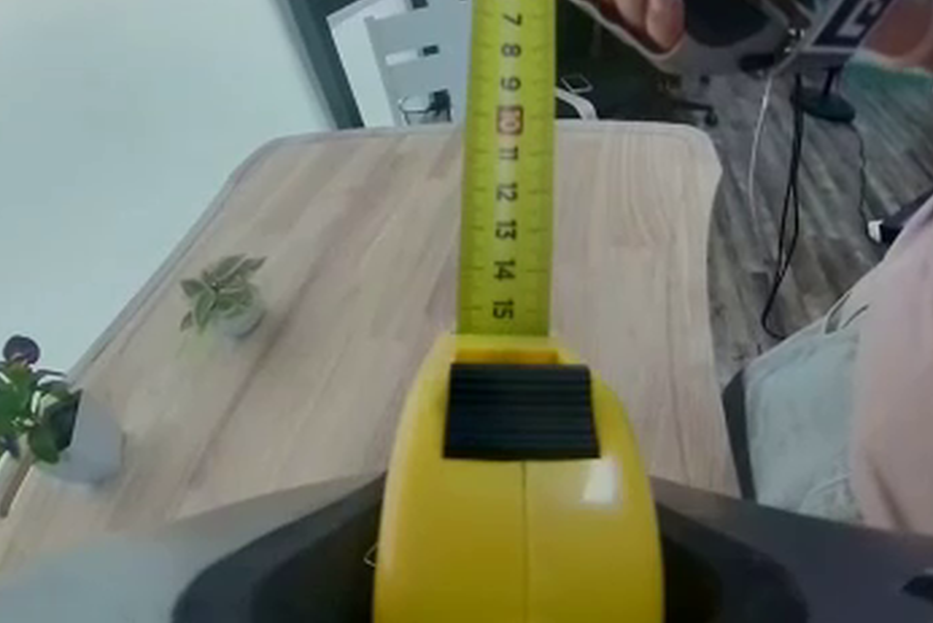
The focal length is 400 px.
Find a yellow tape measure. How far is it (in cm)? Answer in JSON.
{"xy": [505, 198], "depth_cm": 11.7}
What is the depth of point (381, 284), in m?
0.407
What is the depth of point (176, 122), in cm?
82.0
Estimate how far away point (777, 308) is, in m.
1.118
